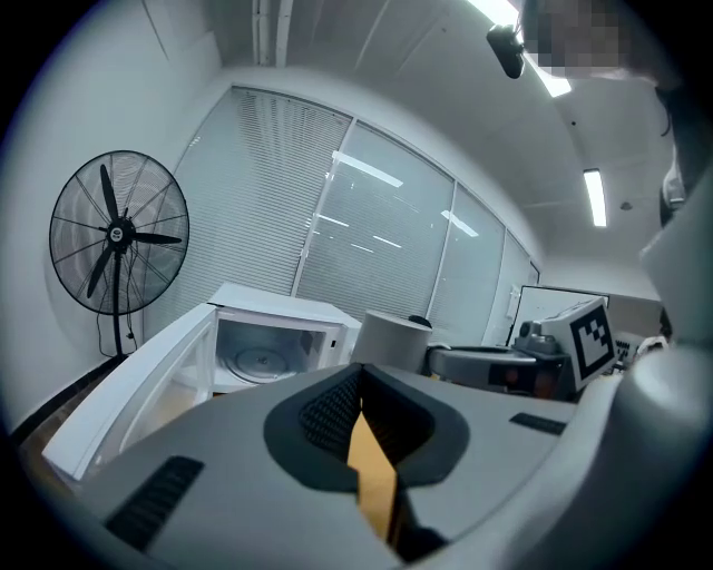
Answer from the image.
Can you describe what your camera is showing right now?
A gripper's dark-padded jaws are in the foreground, with an open white microwave, a large black fan and a wall of glass panels with blinds behind them in a white room with ceiling lights.
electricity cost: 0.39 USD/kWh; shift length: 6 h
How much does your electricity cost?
0.39 USD per kWh
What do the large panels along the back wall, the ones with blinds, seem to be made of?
Glass
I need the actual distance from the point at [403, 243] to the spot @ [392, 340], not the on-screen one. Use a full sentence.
In the real scene, the point at [403, 243] and the spot @ [392, 340] are separated by 1198mm, point to point.
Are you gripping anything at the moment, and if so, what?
Nothing that I can see
